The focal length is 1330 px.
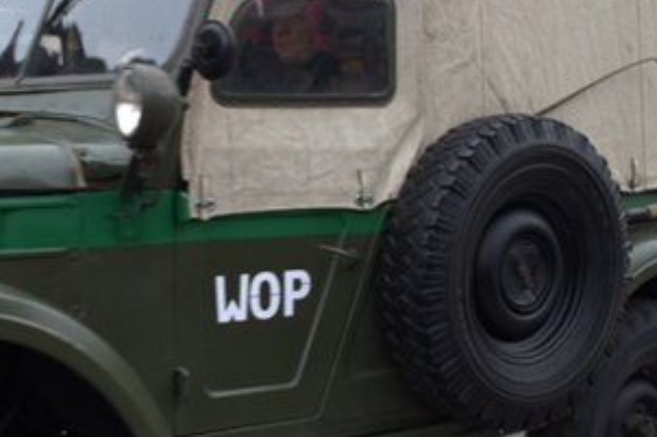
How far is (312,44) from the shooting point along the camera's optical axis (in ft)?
12.8

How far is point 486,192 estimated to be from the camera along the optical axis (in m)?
3.95

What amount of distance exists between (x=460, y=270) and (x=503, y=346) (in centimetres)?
34

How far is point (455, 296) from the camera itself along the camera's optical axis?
388cm

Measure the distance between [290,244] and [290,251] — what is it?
2cm

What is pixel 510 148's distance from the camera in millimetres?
4004

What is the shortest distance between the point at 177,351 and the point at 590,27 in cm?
191

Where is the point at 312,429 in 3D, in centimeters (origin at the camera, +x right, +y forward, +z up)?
(-5, 392, -62)

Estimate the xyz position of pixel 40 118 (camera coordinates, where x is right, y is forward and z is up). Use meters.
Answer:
(-0.84, 3.83, 0.29)

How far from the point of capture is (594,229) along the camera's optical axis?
4261mm

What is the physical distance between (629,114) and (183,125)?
1.85 m

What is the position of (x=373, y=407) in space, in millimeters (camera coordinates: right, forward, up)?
(134, 4067, -576)

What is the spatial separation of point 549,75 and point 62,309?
1902 millimetres

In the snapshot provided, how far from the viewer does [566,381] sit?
419cm

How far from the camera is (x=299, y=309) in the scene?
387 cm

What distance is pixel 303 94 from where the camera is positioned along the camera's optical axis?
3890 millimetres

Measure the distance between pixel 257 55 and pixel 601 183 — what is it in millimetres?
1197

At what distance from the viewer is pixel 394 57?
13.3ft
